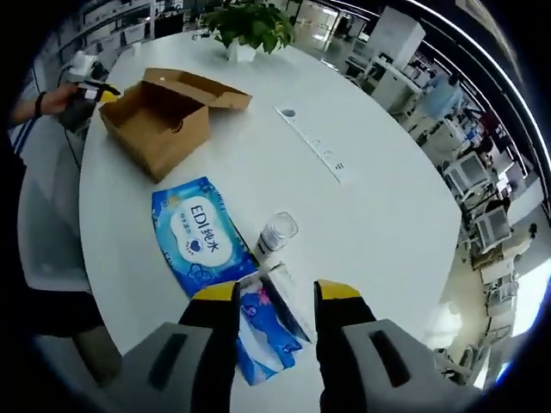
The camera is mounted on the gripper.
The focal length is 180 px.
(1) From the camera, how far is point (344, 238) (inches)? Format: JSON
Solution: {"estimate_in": 12.8}
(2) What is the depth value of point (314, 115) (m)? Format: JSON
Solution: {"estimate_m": 0.489}
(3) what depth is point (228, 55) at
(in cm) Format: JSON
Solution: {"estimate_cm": 58.2}
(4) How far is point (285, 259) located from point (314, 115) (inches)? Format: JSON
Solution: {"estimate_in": 16.5}
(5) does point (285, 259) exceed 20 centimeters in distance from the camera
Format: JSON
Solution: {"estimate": true}
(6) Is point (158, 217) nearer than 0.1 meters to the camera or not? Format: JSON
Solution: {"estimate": false}
